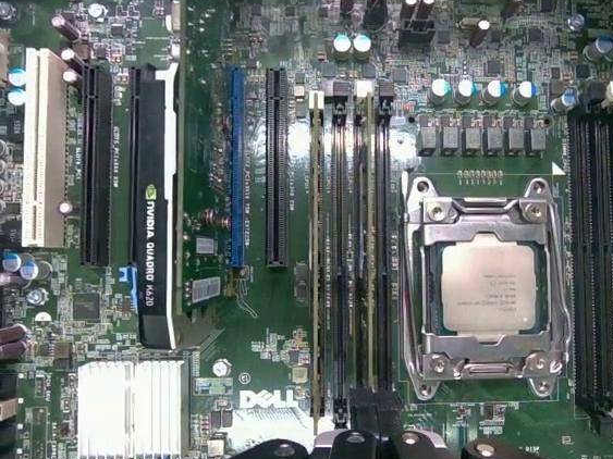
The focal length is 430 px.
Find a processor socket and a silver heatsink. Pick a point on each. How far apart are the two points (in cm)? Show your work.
Processor socket: pixel (486, 286), depth: about 19.5 cm
Silver heatsink: pixel (129, 407), depth: about 18.3 cm
Offset across the image: about 16.5 cm
Depth offset = 19.5 - 18.3 = 1.2 cm
Total distance = sqrt(offset across the image^2 + depth offset^2) = sqrt(16.5^2 + 1.2^2) = 16.5 cm
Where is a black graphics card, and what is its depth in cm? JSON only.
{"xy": [151, 194], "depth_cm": 12.9}
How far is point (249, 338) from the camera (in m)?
0.197
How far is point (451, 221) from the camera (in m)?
0.200
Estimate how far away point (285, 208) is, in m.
0.199
